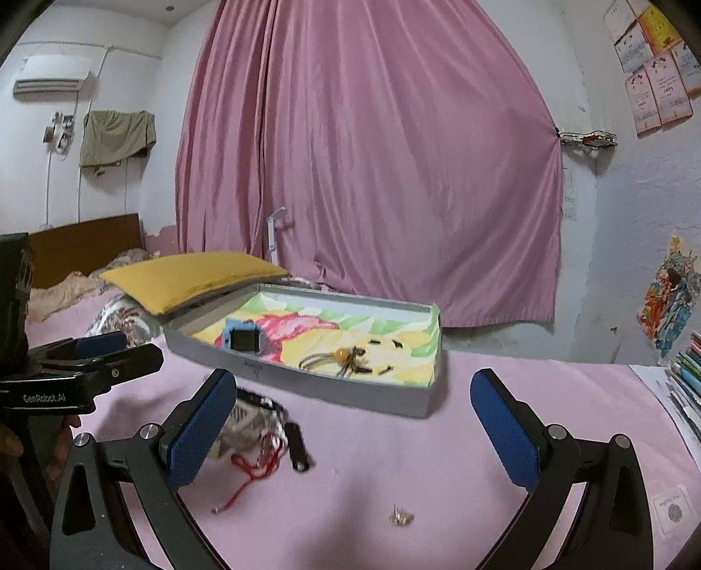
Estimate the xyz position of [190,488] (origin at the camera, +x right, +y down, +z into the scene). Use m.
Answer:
(-0.119, 0.150, 0.140)

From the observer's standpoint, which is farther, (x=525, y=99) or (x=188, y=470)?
(x=525, y=99)

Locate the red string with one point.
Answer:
(253, 467)

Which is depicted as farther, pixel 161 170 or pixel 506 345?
pixel 161 170

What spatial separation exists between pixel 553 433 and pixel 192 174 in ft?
7.190

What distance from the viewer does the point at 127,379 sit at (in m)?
0.120

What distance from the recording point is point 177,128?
1749 mm

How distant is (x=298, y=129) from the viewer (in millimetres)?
1399

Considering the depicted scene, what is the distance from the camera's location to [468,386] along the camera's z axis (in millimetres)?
289

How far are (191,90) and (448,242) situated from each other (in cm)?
208.6

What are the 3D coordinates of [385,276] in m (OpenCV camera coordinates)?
(0.183, -0.043, 1.448)

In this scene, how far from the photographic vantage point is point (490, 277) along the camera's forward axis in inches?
49.29

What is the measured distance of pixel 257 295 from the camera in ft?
1.756

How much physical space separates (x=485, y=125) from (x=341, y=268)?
42.53 inches

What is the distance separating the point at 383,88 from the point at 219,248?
144.4 centimetres

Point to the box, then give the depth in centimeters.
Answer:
(331,390), 25.2 centimeters

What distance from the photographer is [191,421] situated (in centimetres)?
6.7

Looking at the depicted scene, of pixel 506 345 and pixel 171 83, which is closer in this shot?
pixel 506 345

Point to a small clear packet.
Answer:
(674, 511)

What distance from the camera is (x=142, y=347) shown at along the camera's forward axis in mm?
137
